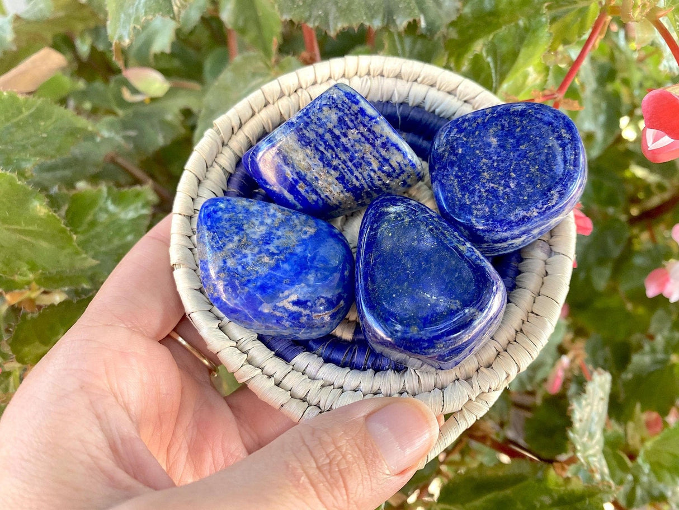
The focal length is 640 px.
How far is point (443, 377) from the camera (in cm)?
15.3
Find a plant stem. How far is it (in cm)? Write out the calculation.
Location: (583, 54)
Opposite edges: (554, 107), (607, 9)
Size in the image = √((607 − 554)² + (107 − 9)²) = 111 px
True size ≈ 3.0 cm
Distance from the camera = focal length × true size ÷ size in the image = 640 × 3.0 ÷ 111 = 17.3 cm
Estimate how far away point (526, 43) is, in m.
0.185
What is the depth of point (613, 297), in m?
0.273
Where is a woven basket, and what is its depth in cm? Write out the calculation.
Location: (308, 368)
Opposite edges: (221, 116), (498, 396)
Size in the image = √((498 − 221)² + (396 − 116)²) = 394 px
True size ≈ 9.7 cm
Distance from the camera = focal length × true size ÷ size in the image = 640 × 9.7 ÷ 394 = 15.8 cm
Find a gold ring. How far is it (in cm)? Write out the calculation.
Location: (196, 353)
Opposite edges: (170, 331), (217, 373)
Size in the image = √((217 − 170)² + (373 − 331)²) = 63 px
True size ≈ 1.8 cm
Distance from the camera = focal length × true size ÷ size in the image = 640 × 1.8 ÷ 63 = 18.3 cm
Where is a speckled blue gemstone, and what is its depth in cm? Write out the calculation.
Location: (333, 157)
Opposite edges: (244, 165), (411, 149)
Size in the image = √((411 − 244)² + (165 − 149)²) = 168 px
True size ≈ 4.3 cm
Distance from the camera = focal length × true size ÷ size in the image = 640 × 4.3 ÷ 168 = 16.4 cm
